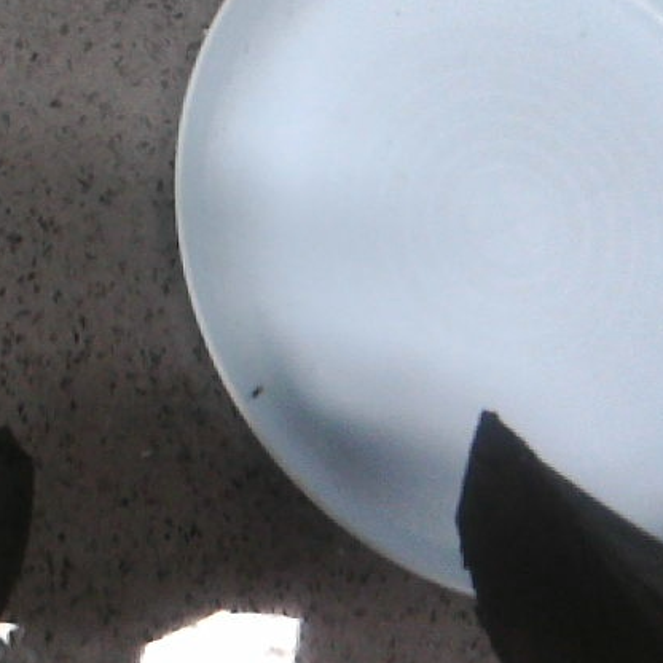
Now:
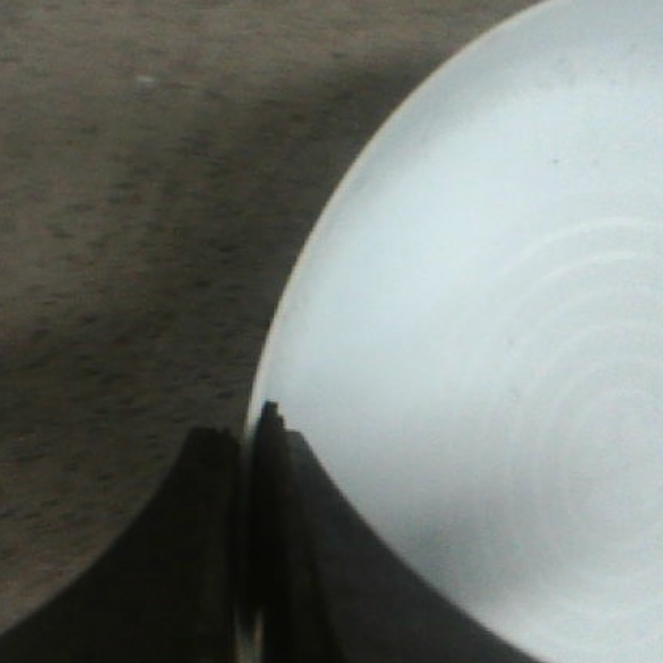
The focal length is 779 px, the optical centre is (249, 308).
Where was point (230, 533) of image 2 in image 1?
on the gripper
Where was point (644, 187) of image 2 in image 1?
out of view
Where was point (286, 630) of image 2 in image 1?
on the gripper
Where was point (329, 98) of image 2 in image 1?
out of view
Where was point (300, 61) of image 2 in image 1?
out of view
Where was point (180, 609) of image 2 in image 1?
on the gripper
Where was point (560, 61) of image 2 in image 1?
out of view
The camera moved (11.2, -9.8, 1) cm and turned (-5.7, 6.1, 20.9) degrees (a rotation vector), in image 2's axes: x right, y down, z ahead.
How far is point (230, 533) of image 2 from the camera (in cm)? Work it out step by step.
Same point in image 1: it moves with the camera, so can't triangulate
Estimated depth ~ 9.5 cm
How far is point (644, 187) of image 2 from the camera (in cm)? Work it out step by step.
Same point in image 1: out of view, so can't triangulate
Estimated depth ~ 18.1 cm
